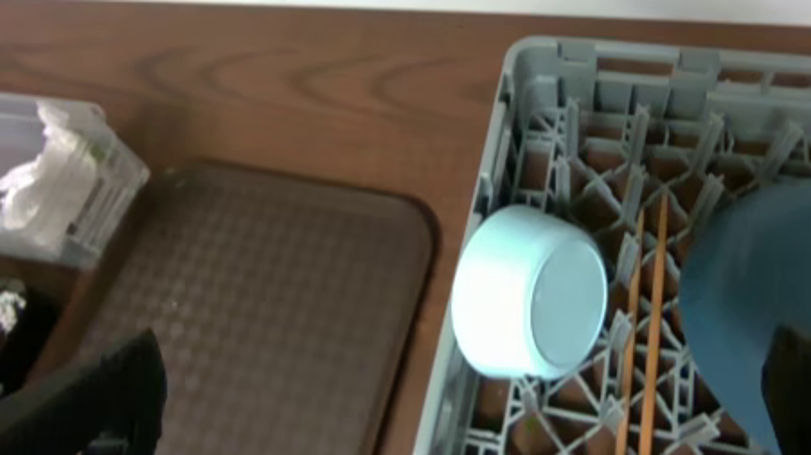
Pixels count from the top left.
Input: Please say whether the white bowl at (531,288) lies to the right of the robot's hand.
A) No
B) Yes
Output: B) Yes
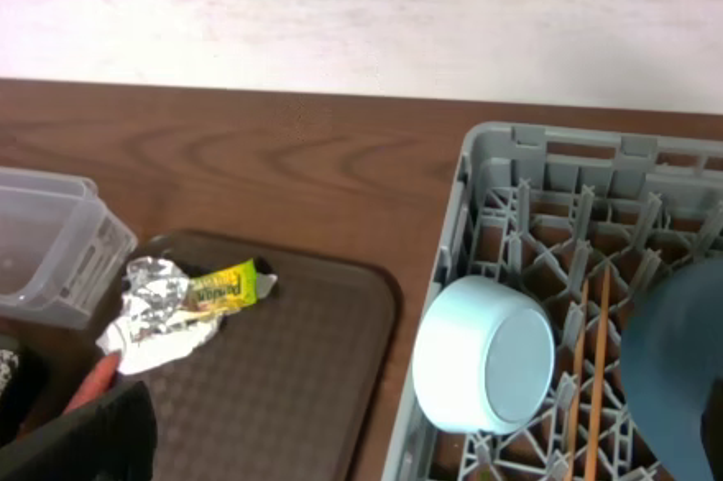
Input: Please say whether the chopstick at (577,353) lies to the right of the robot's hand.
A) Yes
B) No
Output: A) Yes
